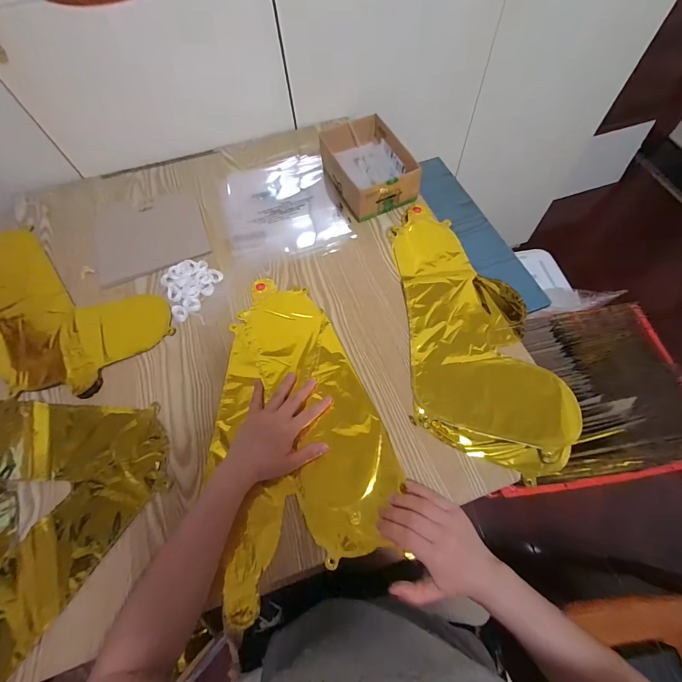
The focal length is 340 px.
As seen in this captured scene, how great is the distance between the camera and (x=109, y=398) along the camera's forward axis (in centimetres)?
50.6

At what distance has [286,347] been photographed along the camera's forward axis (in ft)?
1.70

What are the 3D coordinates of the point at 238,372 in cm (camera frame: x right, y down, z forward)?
(-15.2, 4.6, 51.0)

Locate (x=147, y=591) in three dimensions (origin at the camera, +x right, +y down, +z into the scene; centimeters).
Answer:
(-20.1, 25.9, 36.0)

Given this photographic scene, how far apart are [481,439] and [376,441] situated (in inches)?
5.52

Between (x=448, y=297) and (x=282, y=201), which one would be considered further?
(x=282, y=201)

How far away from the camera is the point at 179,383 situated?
1.677 feet

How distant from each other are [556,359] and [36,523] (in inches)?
36.69

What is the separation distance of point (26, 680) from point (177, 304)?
46.6cm

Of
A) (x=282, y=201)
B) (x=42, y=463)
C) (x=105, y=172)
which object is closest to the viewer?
(x=42, y=463)

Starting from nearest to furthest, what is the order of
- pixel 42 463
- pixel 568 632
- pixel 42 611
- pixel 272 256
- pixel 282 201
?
pixel 568 632 < pixel 42 611 < pixel 42 463 < pixel 272 256 < pixel 282 201

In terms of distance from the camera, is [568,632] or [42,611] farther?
[42,611]

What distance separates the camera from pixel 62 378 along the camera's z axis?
0.52 m

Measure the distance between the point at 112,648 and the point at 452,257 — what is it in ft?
2.10

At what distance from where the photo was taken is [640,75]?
1651mm

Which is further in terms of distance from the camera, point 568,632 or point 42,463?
point 42,463

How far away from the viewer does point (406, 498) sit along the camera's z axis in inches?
15.50

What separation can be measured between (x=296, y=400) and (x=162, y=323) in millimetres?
261

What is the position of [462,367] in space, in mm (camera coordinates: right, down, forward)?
(176, 38, 489)

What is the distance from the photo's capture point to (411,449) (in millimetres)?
449

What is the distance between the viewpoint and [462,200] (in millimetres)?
646

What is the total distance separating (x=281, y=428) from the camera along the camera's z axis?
445 mm

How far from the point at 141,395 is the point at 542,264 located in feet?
3.64
